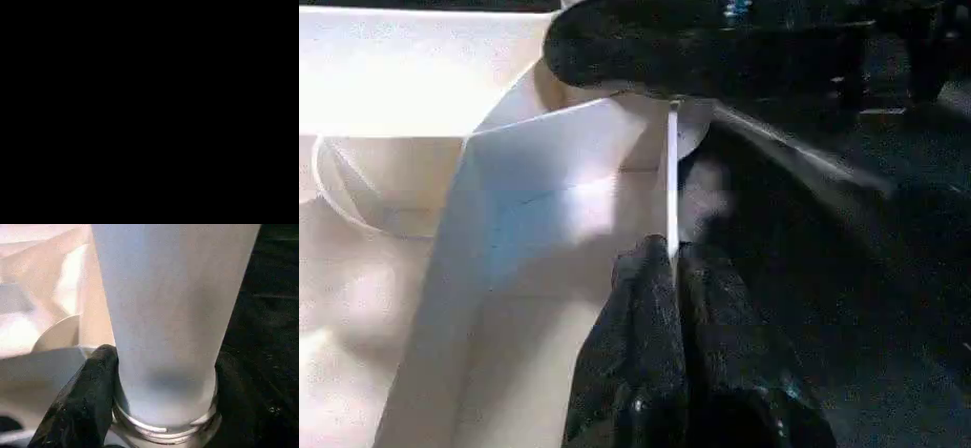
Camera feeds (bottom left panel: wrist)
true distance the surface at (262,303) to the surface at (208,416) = 0.200 m
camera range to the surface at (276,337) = 0.186 m
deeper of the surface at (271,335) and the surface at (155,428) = the surface at (271,335)
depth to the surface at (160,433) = 0.082 m
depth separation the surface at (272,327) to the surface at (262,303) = 0.030 m
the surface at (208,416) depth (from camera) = 0.081 m
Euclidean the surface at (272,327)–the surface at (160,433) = 0.179 m
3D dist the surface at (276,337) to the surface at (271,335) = 0.004 m
